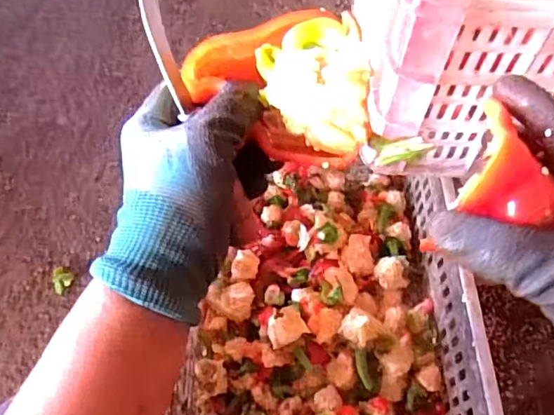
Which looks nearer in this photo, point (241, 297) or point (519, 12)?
point (519, 12)

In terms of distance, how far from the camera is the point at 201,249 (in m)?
0.300

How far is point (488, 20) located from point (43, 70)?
3.128 feet

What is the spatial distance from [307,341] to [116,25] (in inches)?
33.87

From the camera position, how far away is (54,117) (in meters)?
1.071

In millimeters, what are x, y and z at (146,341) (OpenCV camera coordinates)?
(-68, 70, 286)

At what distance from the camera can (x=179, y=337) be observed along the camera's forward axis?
29.9 centimetres

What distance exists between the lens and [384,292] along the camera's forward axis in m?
0.724

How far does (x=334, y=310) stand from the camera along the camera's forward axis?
683mm

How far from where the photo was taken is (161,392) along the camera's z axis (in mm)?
292

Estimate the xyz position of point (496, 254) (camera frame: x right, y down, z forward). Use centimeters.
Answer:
(10.4, 2.2, 24.8)

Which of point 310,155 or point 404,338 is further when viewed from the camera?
point 404,338

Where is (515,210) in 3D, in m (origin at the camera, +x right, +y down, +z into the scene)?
(0.118, 0.002, 0.259)

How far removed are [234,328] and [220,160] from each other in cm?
48.2

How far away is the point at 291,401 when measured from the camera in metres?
0.676

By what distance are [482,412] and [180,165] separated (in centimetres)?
44.2

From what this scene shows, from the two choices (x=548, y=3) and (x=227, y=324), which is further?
(x=227, y=324)

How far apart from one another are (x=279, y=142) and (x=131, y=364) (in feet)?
0.522

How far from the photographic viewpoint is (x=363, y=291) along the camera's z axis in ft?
2.395

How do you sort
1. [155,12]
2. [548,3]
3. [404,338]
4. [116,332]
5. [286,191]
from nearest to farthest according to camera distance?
[116,332] < [155,12] < [548,3] < [404,338] < [286,191]

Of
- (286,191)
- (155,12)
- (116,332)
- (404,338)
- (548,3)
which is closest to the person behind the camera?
(116,332)

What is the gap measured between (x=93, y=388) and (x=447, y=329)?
497mm

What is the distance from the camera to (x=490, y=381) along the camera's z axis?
0.554m
